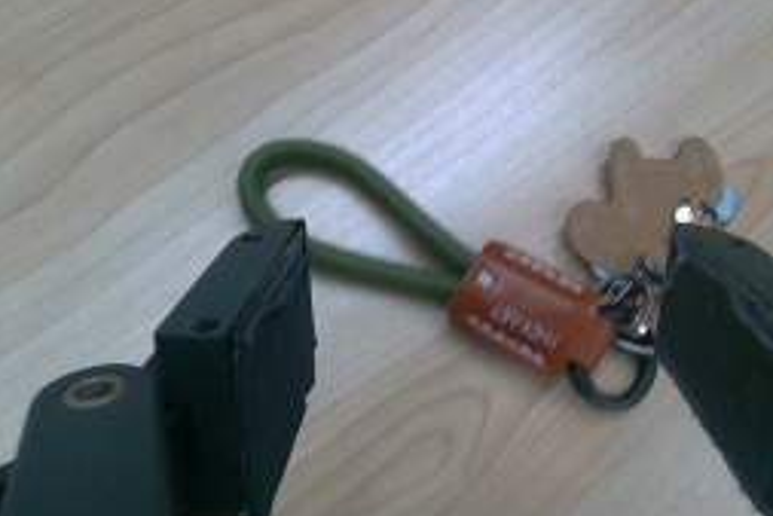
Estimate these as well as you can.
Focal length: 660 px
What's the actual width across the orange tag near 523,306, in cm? Approximately 2.3 cm.
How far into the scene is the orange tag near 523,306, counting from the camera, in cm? That's 16.6 cm.
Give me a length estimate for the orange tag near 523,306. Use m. Somewhere around 0.040 m.
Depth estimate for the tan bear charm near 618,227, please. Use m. The tan bear charm near 618,227 sits about 0.187 m away.
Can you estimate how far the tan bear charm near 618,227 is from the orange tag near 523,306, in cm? 4.2 cm or so.
